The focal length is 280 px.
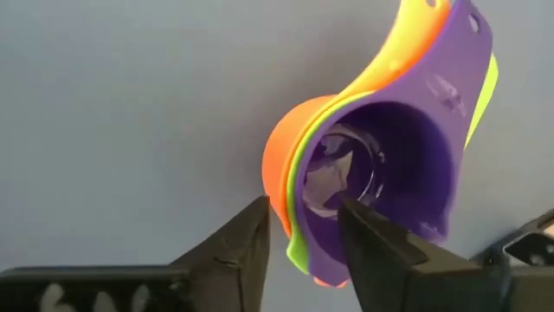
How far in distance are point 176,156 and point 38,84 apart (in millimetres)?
71

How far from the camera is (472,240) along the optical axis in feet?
0.819

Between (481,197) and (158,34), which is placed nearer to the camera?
(158,34)

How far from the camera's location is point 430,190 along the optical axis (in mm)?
120

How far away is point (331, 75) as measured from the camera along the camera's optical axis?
0.567 ft

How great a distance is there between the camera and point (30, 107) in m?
0.134

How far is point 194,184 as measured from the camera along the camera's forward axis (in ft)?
0.545

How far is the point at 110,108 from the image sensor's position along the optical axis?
14.4 cm

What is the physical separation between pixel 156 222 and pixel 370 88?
139 mm

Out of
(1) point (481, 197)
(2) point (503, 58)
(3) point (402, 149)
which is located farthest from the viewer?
(1) point (481, 197)

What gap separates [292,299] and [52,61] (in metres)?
0.205

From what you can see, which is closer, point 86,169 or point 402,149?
point 402,149

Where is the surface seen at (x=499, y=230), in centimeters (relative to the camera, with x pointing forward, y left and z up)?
(25.9, -20.6, -6.7)

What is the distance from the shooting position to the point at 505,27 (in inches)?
8.15

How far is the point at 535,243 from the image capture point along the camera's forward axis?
22.0 cm

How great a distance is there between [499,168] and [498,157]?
11 millimetres

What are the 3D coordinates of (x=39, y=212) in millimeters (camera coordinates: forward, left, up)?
(145, 126, -28)

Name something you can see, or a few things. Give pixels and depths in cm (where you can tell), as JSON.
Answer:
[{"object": "purple cup", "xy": [390, 148], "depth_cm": 13.2}, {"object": "orange cup", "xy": [276, 165]}]
